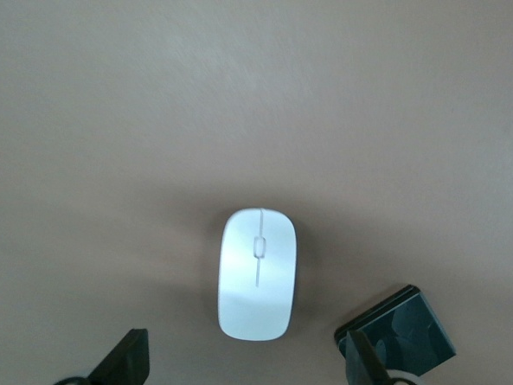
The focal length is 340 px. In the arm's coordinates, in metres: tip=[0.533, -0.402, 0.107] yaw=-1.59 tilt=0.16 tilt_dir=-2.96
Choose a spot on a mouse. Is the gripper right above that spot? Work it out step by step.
Mouse: pixel (259, 240)
Where the gripper would land: (251, 262)
Error right in the image: about 0.008 m
Error up in the image: about 0.016 m
Image right, in the arm's axes = (cos(yaw), sin(yaw)) = (cos(-1.59), sin(-1.59)) = (-0.019, -1.000)
Image up, in the arm's axes = (-sin(yaw), cos(yaw)) = (1.000, -0.019)
Move = error right * image right + error up * image up = 0.008 * (-0.019, -1.000) + 0.016 * (1.000, -0.019) = (0.016, -0.008) m
Goal = tip + move = (0.533, -0.402) + (0.016, -0.008) = (0.549, -0.410) m
Length of the move = sqrt(0.016^2 + (-0.008)^2) = 0.018 m
Lined up (within 0.02 m)? 0.018 < 0.02, so yes
